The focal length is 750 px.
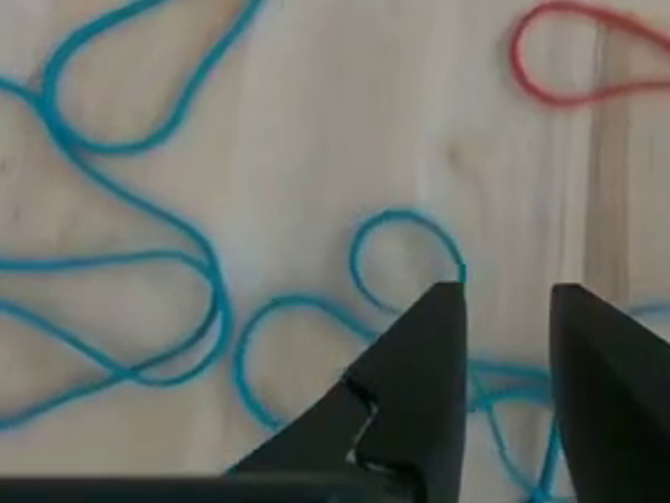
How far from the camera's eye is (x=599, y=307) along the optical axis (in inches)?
3.67

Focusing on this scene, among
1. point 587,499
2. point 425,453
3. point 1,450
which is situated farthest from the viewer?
point 1,450

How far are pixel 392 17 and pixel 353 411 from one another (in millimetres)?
139

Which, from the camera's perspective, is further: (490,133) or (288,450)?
(490,133)

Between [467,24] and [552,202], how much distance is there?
0.050m

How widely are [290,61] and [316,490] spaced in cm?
15.9

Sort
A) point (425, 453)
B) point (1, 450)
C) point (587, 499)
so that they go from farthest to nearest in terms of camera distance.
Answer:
point (1, 450) → point (587, 499) → point (425, 453)

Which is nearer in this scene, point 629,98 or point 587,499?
point 587,499

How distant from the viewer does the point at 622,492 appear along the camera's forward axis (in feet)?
0.254

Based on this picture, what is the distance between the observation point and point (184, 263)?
6.97 inches

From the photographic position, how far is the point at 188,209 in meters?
0.179

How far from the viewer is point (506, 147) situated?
0.602ft

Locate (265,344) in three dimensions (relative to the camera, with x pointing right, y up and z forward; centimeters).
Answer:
(-1.5, -2.0, 17.6)

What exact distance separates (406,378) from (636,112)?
5.54 inches

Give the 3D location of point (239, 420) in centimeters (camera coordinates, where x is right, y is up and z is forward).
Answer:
(-2.0, -3.7, 17.4)

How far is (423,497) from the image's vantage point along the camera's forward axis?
55 mm

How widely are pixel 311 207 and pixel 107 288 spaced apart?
4.8cm

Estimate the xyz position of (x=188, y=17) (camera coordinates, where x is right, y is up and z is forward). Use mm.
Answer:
(-34, 56, 184)

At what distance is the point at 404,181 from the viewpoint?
181mm

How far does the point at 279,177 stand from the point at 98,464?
72 mm

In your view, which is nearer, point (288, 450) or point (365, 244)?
point (288, 450)

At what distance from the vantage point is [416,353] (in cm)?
8.0

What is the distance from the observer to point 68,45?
181 mm
